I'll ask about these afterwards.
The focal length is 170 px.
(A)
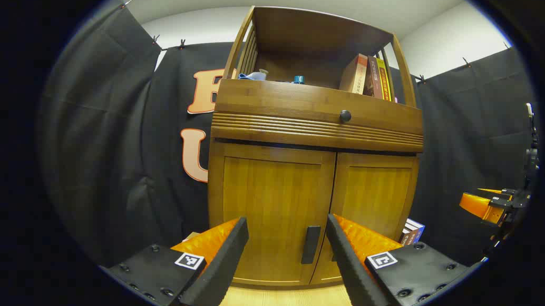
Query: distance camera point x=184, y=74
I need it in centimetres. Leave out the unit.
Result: 87.6
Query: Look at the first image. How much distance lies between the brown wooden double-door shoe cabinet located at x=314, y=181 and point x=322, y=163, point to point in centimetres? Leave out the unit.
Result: 5.1
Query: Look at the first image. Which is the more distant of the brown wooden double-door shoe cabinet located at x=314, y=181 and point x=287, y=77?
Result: point x=287, y=77
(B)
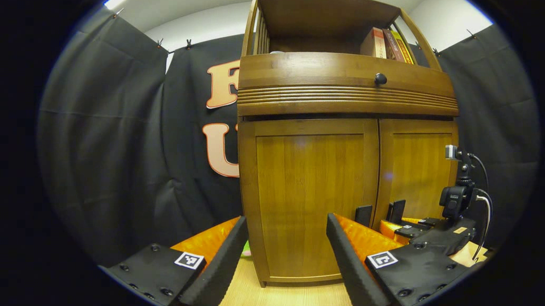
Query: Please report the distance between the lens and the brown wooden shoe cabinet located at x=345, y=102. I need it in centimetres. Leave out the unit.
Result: 27.9
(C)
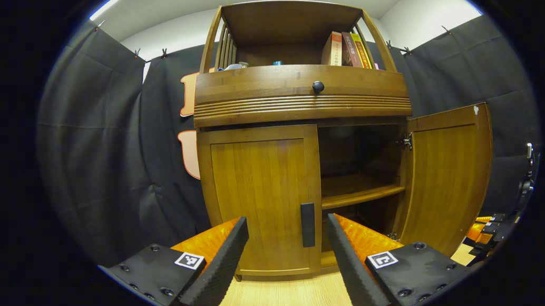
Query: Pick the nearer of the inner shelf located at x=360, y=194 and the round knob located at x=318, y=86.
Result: round knob
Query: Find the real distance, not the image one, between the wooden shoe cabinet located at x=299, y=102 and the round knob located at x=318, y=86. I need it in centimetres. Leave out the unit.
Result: 5.7
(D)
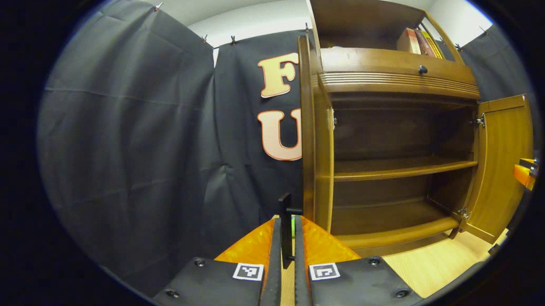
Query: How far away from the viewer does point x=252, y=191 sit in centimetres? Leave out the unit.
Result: 106.4
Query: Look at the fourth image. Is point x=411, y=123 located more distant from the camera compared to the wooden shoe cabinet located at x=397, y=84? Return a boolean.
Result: true
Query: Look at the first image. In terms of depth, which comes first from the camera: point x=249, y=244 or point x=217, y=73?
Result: point x=249, y=244
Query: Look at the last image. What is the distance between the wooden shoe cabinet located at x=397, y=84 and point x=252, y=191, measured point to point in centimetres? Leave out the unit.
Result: 100.3
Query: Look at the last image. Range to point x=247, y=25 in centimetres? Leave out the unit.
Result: 105.2
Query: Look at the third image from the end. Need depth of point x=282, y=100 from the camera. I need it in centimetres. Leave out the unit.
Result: 29.5
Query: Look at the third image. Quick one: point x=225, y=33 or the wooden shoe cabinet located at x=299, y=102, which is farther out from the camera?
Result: point x=225, y=33
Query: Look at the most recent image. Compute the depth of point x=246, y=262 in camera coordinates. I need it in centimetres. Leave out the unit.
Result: 7.3
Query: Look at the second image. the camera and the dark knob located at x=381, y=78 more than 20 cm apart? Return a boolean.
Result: true
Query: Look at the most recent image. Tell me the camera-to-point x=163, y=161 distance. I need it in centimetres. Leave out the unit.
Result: 63.9
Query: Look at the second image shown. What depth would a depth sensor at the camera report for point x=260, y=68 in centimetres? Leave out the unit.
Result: 30.1
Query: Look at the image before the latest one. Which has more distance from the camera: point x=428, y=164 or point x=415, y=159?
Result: point x=415, y=159
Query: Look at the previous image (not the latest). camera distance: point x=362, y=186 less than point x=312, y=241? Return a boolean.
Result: false
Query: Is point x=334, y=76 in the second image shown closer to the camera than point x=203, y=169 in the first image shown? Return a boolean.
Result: true
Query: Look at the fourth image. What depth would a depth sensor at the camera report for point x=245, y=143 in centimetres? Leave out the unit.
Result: 105.4
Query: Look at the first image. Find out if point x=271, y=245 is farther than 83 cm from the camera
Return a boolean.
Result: false
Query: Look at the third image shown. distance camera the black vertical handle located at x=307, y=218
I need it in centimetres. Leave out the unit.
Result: 35.4
